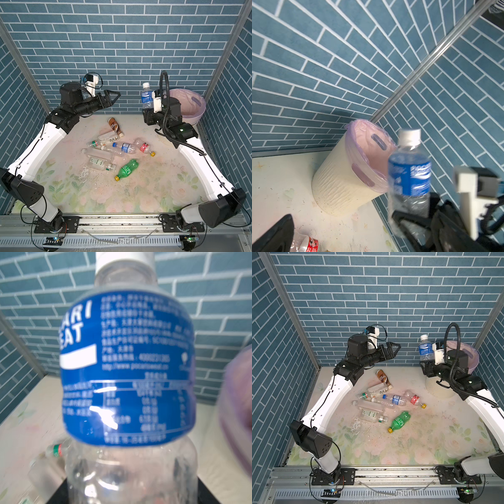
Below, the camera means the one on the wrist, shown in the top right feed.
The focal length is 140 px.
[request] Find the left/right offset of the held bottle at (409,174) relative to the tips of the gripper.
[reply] 7.2 centimeters right to line up with the held bottle at (409,174).
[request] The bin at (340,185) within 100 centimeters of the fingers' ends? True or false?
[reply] true
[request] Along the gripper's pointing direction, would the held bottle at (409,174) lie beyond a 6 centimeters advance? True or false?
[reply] true
